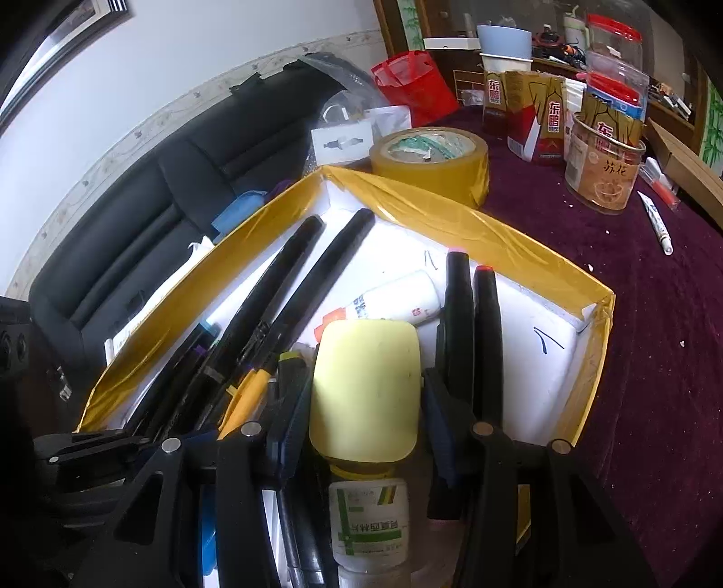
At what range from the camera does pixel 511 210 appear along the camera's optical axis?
0.695ft

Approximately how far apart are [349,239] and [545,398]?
0.163 meters

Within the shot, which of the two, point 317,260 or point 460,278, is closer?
point 460,278

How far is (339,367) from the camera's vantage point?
0.113 metres

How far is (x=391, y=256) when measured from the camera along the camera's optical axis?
18.8 centimetres

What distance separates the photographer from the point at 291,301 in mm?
169

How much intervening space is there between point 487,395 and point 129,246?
107.8 cm

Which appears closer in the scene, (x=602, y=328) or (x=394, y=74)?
(x=602, y=328)

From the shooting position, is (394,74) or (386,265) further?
(394,74)

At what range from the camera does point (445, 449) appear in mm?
75

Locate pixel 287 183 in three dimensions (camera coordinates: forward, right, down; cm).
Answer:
(89.8, -26.9, -43.2)

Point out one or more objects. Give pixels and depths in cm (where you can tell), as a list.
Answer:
- pale yellow tag (366, 389): 10.6 cm
- desk (655, 362)
- gold-taped box (451, 226): 16.6 cm

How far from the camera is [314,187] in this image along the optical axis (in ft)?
0.682

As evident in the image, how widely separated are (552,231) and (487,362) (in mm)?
150

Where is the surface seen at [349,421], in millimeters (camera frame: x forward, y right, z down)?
(101, -5, 45)

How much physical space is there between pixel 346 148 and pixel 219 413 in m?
0.732

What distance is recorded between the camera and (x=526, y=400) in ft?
0.402

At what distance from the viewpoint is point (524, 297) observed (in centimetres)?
15.4
